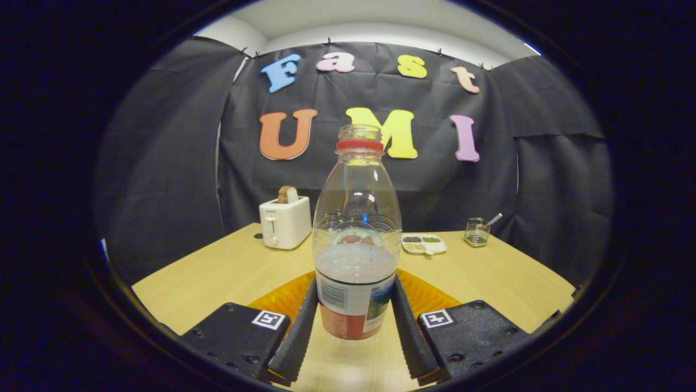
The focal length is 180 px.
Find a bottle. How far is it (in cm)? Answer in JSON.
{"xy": [356, 238], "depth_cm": 9.8}
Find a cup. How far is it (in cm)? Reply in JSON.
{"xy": [477, 233], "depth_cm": 52.9}
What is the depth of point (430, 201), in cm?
81.2
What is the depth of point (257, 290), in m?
0.310
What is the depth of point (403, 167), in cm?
79.2
